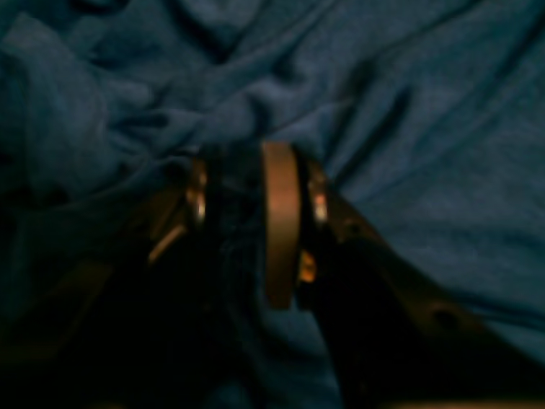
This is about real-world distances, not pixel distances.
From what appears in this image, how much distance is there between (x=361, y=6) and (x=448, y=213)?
2.89 inches

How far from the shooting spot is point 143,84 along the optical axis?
0.154 metres

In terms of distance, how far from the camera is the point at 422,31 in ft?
0.435

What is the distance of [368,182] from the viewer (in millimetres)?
124

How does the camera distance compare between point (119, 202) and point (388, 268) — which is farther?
point (119, 202)

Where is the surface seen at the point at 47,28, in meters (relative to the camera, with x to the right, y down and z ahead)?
(-0.092, -0.072, 0.153)

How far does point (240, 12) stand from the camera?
14.8 centimetres

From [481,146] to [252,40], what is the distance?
0.287 ft

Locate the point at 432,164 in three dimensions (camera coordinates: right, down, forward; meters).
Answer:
(0.051, -0.013, 0.128)

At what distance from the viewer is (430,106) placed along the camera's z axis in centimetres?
12.6

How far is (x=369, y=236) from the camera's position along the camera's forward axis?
0.079 meters

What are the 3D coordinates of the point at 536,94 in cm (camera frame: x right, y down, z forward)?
(8.7, -3.6, 13.2)

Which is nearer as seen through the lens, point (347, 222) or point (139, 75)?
point (347, 222)

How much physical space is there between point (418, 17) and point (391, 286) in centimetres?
10.5

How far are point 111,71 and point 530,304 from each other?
17.4 cm

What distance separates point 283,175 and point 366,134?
0.137ft

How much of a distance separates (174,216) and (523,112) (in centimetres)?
11.8

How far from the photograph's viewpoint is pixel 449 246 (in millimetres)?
126

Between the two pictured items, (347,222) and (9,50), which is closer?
(347,222)

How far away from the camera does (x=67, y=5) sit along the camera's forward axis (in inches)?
6.48

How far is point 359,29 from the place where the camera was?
133mm
